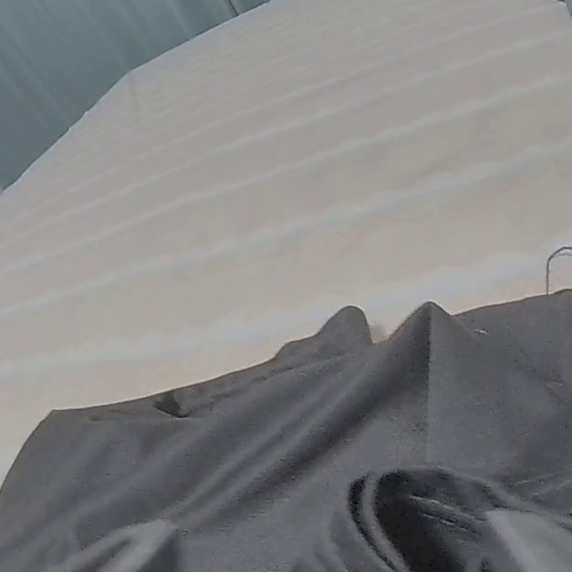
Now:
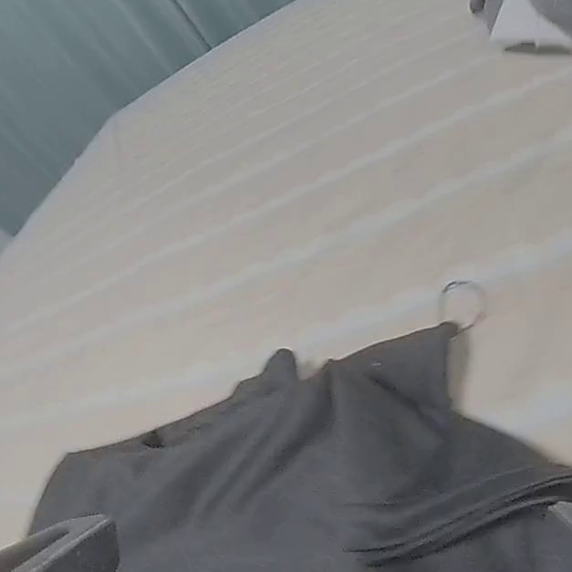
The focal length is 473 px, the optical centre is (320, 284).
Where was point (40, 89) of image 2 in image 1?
[57, 40]
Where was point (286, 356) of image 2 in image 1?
[355, 315]
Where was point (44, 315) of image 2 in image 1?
[40, 259]
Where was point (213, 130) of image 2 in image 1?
[245, 85]
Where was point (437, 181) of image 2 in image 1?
[525, 143]
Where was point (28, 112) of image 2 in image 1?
[41, 62]
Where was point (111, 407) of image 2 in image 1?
[114, 362]
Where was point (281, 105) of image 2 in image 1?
[326, 64]
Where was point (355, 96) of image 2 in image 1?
[414, 58]
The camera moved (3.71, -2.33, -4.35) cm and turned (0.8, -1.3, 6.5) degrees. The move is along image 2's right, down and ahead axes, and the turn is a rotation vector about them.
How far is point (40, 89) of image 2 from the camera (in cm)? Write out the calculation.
In image 1: (57, 40)
Lens distortion: too large to triangulate
Depth ≈ 164.6 cm
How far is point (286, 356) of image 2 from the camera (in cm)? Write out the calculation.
In image 1: (355, 315)
Lens distortion: small
Without the rotation = (355, 315) rotated by (-0.8, 1.3, -6.5) degrees = (369, 317)
Parallax in x = 369 − 286 = 83 px
Pixels from centre = 369 − 320 = 49 px
Depth = (focal length × move right − pixels from centre × move ahead) / parallax = (473 × 3.71 − 49 × (-4.35)) / 83 = (1754.83 − (-213.15)) / 83 = 1967.98 / 83 = 23.7 cm
